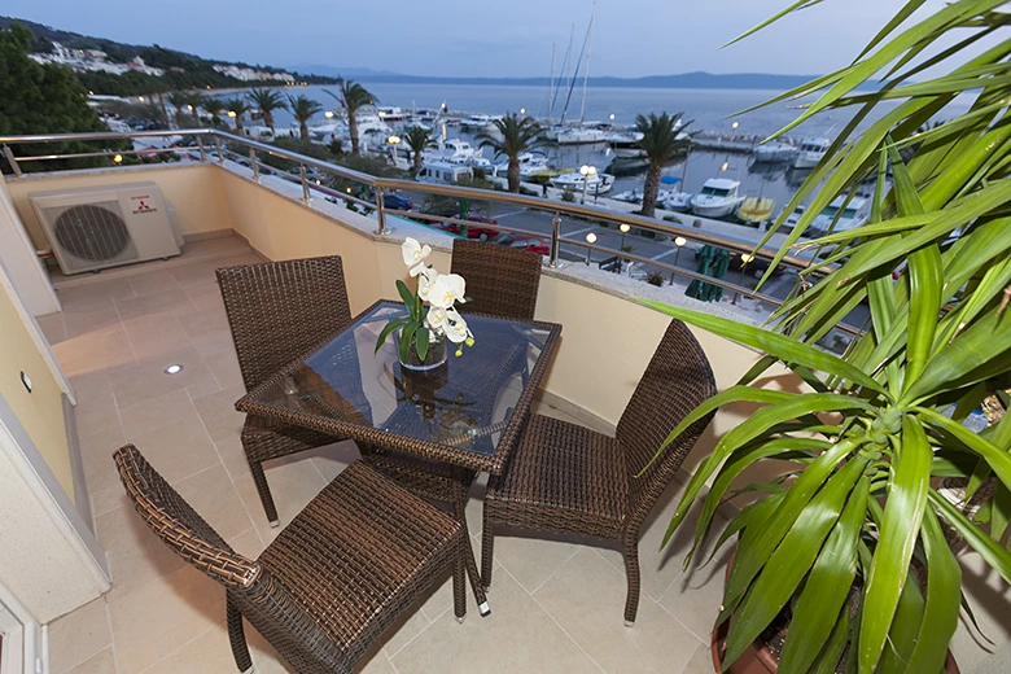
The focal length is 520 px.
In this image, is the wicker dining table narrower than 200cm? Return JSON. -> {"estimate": true}
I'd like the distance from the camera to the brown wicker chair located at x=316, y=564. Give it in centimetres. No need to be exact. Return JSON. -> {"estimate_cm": 100}
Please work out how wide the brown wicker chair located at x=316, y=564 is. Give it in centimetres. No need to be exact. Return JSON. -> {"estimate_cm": 40}
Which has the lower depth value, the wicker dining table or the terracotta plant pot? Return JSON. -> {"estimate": "terracotta plant pot"}
